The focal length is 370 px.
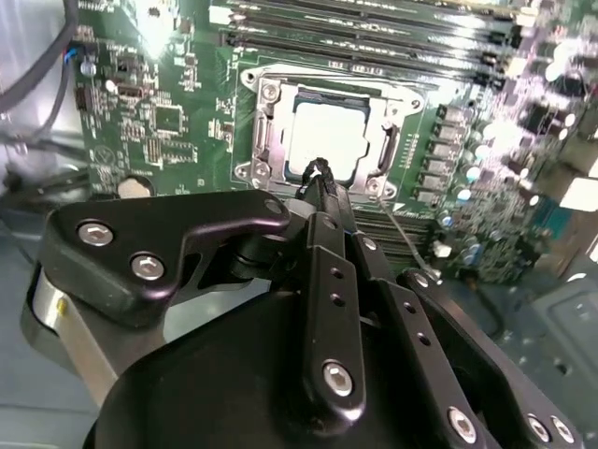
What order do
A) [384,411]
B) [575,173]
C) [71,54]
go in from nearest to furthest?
[384,411] < [71,54] < [575,173]

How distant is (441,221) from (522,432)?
178 mm

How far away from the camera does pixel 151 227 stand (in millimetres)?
83

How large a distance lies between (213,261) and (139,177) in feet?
0.496

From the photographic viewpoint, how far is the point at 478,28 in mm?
189

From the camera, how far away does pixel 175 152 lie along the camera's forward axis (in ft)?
0.744

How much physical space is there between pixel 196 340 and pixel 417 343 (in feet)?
0.157

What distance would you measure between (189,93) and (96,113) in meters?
0.057

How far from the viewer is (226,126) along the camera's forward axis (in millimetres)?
218

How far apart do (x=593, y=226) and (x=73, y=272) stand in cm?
26.3

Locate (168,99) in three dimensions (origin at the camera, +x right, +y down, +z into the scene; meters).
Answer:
(-0.074, -0.070, 0.211)

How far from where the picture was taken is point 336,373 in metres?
0.066

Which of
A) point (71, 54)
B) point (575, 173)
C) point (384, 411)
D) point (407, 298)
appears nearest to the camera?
point (384, 411)

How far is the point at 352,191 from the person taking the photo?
0.232 metres

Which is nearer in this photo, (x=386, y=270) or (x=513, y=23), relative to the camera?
(x=386, y=270)

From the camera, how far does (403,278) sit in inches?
4.73

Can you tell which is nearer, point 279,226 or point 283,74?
point 279,226

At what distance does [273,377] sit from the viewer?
0.225ft

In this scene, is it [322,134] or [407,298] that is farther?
[322,134]

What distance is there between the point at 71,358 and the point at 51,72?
208mm

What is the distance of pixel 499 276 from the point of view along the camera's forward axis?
0.899ft

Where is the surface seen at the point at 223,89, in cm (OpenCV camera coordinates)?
(-4.2, -7.4, 20.8)

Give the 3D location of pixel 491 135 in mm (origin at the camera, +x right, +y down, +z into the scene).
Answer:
(113, -50, 213)
